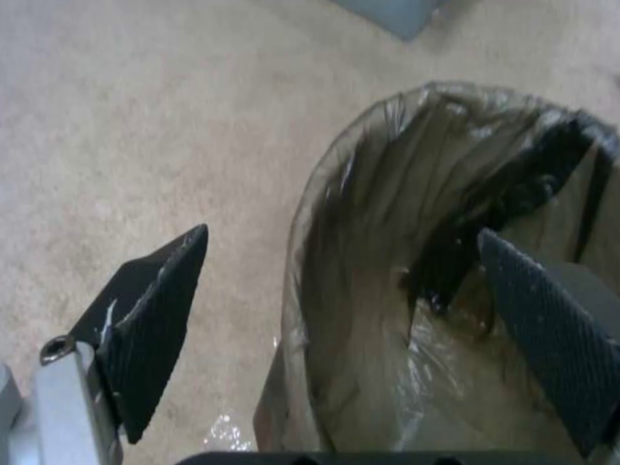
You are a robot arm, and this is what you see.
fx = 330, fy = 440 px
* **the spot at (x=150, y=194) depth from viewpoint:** 18.3 inches
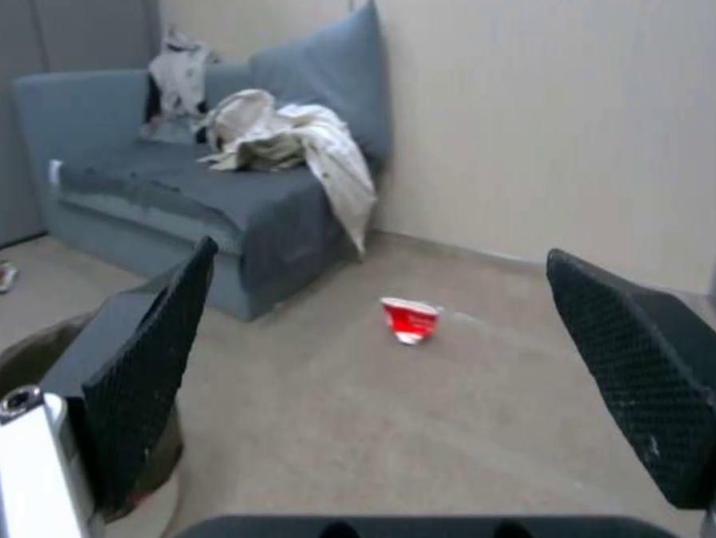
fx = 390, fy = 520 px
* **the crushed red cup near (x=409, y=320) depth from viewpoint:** 42.4 inches
